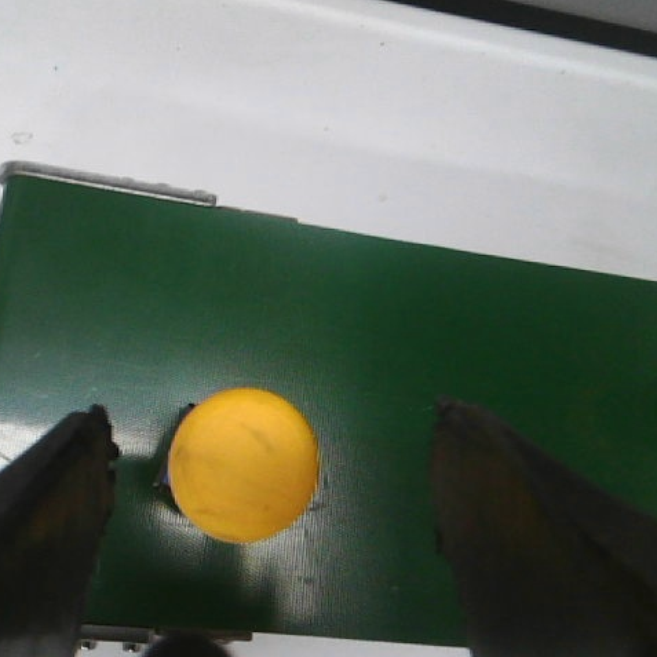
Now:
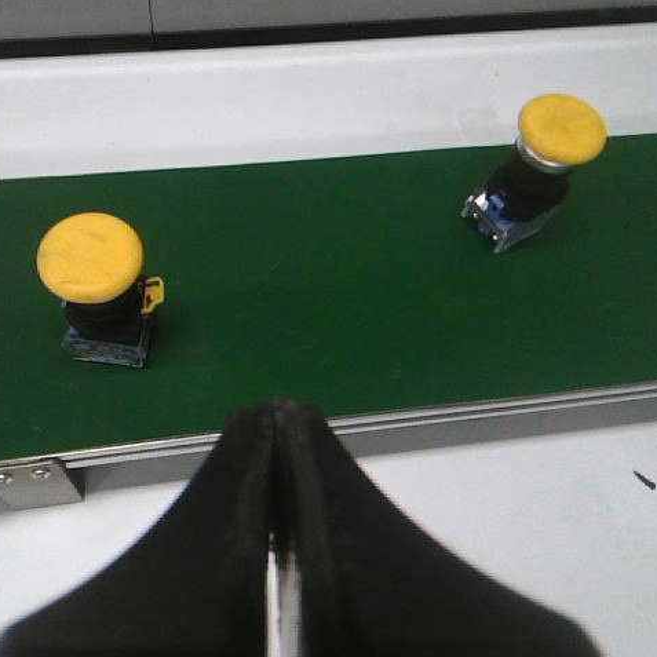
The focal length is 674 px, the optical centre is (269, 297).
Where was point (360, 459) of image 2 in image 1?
hidden
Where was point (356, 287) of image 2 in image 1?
[637, 479]
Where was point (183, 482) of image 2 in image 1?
hidden
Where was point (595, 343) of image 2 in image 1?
out of view
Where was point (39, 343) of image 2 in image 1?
hidden
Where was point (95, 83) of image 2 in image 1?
[317, 31]
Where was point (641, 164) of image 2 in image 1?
out of view
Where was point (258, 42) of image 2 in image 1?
[524, 22]
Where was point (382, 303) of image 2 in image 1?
out of view
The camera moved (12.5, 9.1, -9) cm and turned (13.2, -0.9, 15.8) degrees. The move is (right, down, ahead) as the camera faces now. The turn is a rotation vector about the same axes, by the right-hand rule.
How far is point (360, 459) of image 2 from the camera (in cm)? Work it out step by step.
In image 1: hidden, so can't triangulate
Depth ≈ 36.2 cm
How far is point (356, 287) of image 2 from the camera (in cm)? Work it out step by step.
In image 1: (637, 479)
Lens distortion: small
Corrected for the turn = (637, 479) rotated by (-13.2, 0.9, -15.8) degrees = (741, 537)
Disparity in x = 741 - 356 = 385 px
Pixels from centre = 741 - 269 = 472 px
Depth = (focal length * move right - pixels from centre * move ahead) / disparity = (674 * 12.5 - 472 * (-9)) / 385 = (8425 - (-4248)) / 385 = 12673 / 385 = 32.9 cm
